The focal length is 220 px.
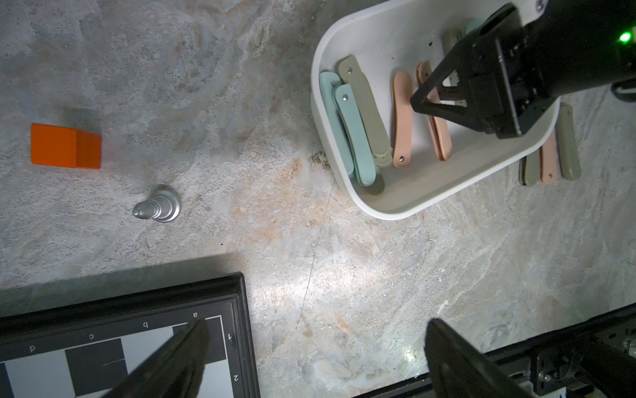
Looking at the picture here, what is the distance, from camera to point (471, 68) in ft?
0.55

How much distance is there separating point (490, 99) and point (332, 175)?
0.477 feet

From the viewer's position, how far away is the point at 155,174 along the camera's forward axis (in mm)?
213

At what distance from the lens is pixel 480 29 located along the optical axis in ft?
0.51

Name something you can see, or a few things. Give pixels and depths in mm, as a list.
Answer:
- orange block [65, 146]: 172 mm

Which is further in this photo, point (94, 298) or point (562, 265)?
point (562, 265)

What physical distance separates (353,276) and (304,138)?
0.16 m

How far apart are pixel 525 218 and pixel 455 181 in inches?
7.64

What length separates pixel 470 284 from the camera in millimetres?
303

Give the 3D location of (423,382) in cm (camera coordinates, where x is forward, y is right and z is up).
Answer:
(29.9, 14.7, -22.5)

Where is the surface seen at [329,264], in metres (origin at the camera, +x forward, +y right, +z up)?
(0.258, 0.018, -0.067)

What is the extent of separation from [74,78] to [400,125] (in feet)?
1.01

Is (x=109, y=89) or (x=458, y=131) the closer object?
(x=109, y=89)

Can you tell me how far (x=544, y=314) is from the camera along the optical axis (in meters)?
0.34

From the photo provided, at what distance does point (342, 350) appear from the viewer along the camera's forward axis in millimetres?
272

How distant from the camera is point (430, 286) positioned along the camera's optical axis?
0.29 m

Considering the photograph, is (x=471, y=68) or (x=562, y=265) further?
(x=562, y=265)

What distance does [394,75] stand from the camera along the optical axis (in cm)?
24.8
